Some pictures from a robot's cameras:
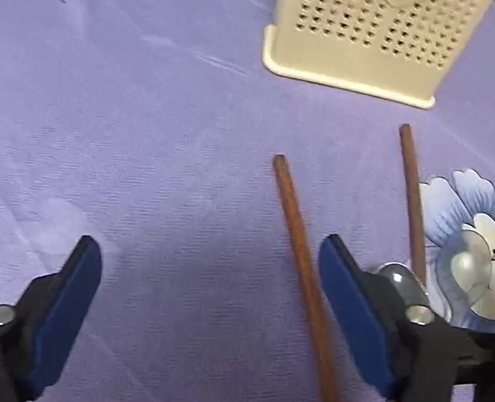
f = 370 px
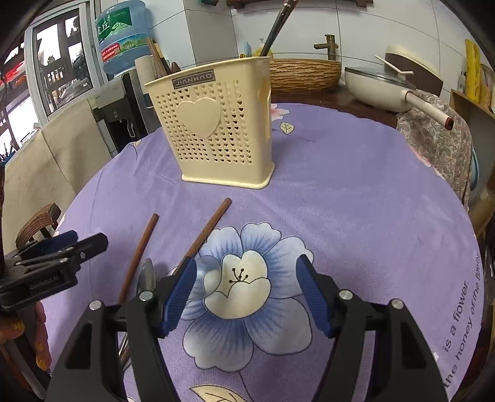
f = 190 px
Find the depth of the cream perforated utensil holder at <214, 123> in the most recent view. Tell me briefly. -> That's 0.187 m.
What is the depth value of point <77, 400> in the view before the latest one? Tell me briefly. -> I'd estimate 0.119 m.
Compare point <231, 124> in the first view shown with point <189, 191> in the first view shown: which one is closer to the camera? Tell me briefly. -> Point <189, 191> in the first view shown sits closer.
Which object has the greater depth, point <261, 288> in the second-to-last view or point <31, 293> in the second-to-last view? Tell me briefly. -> Probably point <261, 288> in the second-to-last view.
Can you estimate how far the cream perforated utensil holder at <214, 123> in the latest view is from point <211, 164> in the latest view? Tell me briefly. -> 0.060 m
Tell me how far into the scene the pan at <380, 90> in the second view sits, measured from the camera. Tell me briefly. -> Looks like 0.383 m.
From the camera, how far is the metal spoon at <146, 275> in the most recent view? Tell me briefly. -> It's roughly 0.144 m from the lens.
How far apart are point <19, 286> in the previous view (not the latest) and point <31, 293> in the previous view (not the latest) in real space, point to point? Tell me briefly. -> Around 0.074 m.
